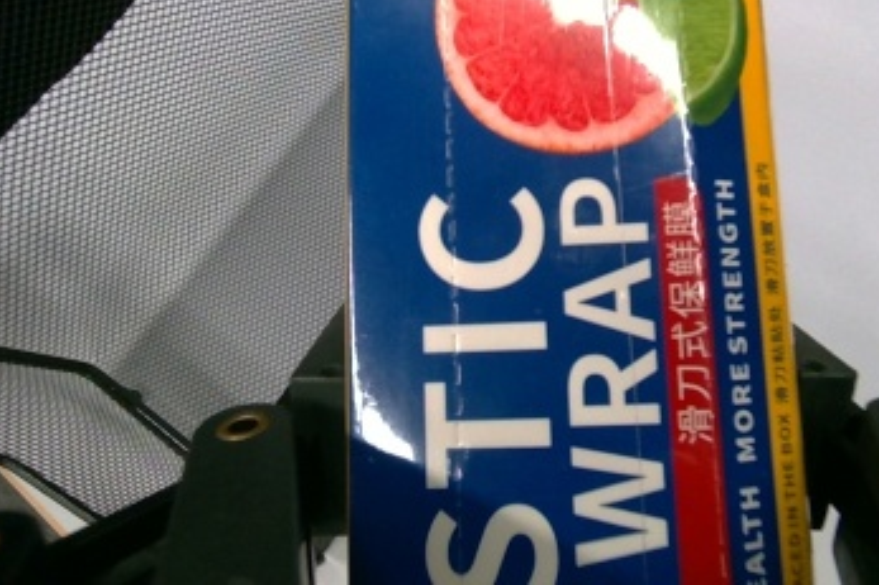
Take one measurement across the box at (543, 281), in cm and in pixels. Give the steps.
Real size ≈ 5.5 cm
Edges: (350, 281), (784, 281)
Size in pixels = 784 - 350 = 434 px
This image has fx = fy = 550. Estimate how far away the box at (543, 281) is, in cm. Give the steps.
Depth = focal length × real size / size in pixels = 550 × 5.5 / 434 = 7.0 cm
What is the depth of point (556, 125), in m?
0.071
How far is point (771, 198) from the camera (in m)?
0.070
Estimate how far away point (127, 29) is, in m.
0.379
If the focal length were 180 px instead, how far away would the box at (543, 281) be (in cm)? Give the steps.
Depth = focal length × real size / size in pixels = 180 × 5.5 / 434 = 2.3 cm
